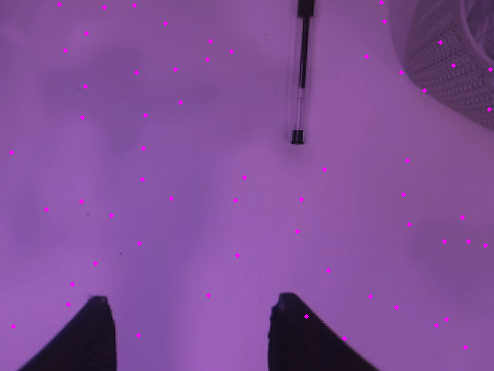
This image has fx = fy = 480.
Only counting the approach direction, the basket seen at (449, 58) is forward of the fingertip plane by 16.0 centimetres.
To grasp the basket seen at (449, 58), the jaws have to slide right.
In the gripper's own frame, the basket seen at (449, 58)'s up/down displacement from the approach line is 3.9 centimetres up.
